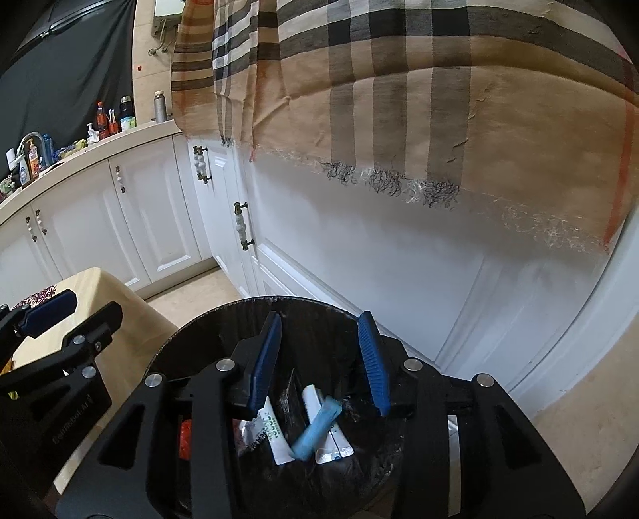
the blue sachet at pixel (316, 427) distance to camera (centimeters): 23
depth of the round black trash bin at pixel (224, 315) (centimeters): 29
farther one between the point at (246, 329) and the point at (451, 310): point at (246, 329)
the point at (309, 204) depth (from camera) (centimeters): 33
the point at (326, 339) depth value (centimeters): 30
